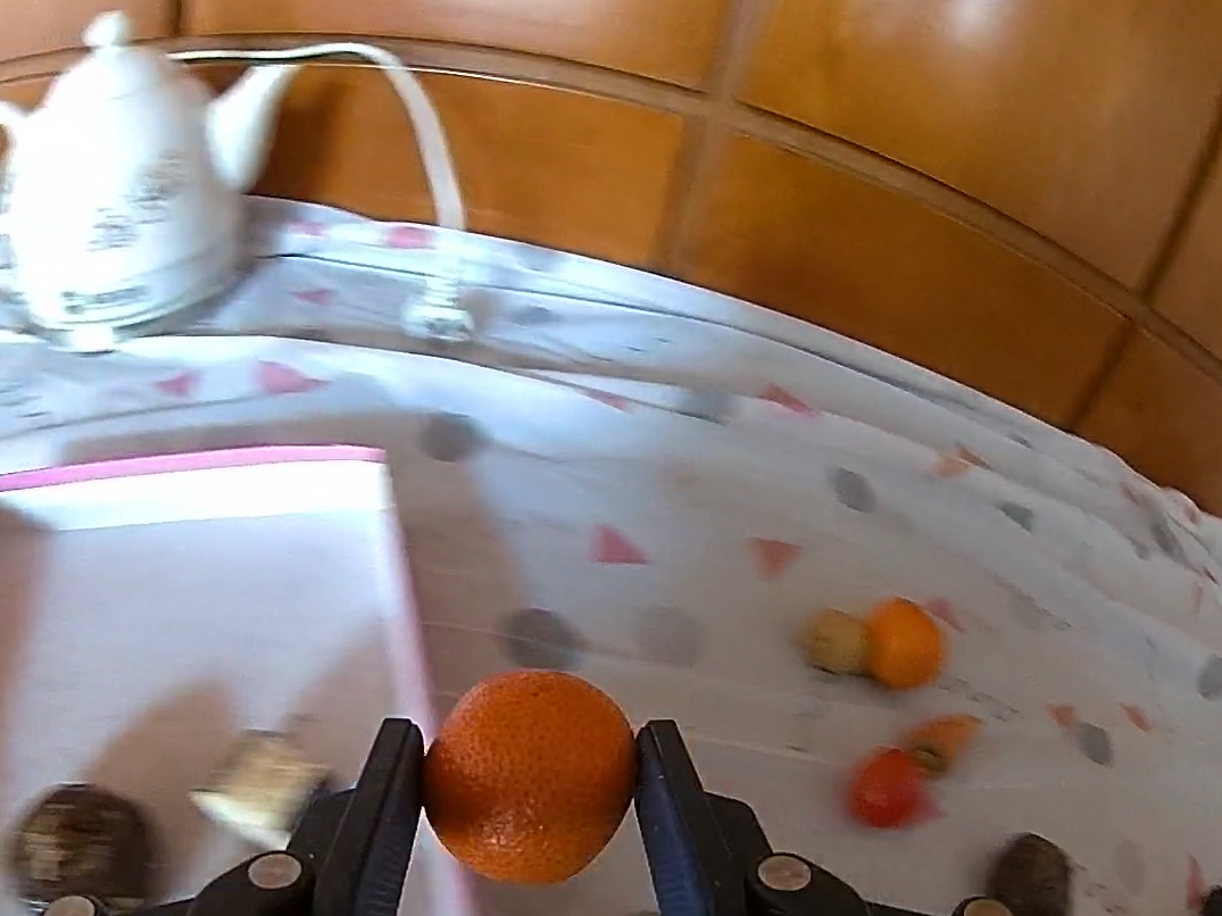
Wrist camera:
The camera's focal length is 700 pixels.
A point one quarter of the way from the white ceramic kettle toward the round orange fruit at x=533, y=759 lies on which side of the white ceramic kettle, left or right?
right
Trimming the image from the top edge downward, which of the round orange fruit at x=533, y=759 or the white ceramic kettle stays visible longer?
the round orange fruit
In standard image coordinates, where y grows downward, which of the white ceramic kettle or the round orange fruit at x=533, y=759 has the larger y value?
the round orange fruit
Tap the round orange fruit at x=533, y=759 on its side nearest the white ceramic kettle. Does it scoot left or right as the camera sees it?
right
